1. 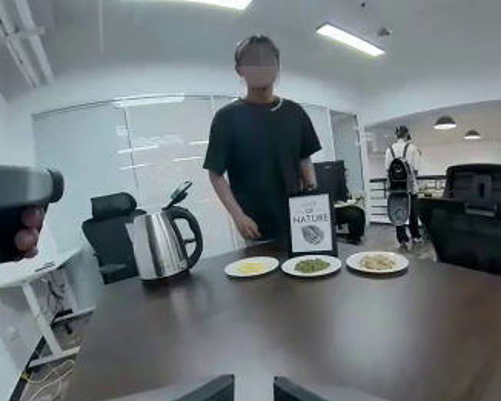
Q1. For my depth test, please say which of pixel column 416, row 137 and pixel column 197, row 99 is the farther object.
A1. pixel column 416, row 137

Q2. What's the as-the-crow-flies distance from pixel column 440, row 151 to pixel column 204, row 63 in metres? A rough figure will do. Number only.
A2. 5.0

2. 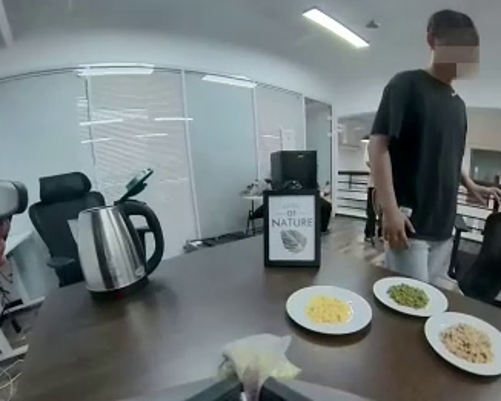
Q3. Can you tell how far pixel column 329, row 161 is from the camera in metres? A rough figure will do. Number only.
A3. 4.9

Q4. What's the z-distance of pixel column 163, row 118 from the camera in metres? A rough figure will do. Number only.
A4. 2.8

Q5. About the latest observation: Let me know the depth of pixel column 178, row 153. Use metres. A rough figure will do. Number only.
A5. 2.9

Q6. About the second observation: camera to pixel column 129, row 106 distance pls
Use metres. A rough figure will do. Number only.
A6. 2.6

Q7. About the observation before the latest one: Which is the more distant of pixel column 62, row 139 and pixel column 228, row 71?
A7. pixel column 228, row 71

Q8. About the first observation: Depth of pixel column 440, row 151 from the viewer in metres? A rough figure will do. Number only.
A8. 4.5

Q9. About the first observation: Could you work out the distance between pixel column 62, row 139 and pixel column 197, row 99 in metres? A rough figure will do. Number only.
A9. 1.7

